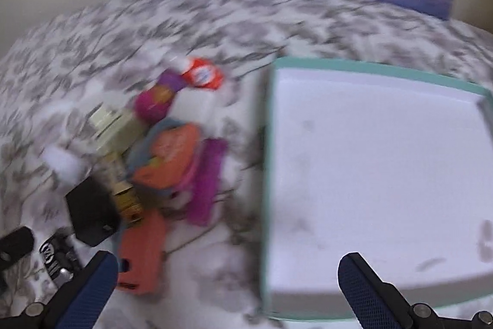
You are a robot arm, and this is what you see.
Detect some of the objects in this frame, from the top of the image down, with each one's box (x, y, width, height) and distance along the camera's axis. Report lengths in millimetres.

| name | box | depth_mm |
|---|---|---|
| red white bottle | [164, 54, 61, 36] | 247 |
| pink purple bottle | [134, 69, 54, 56] | 243 |
| white bottle | [40, 144, 51, 43] | 228 |
| small gold box | [99, 152, 44, 75] | 197 |
| orange container | [117, 209, 49, 85] | 192 |

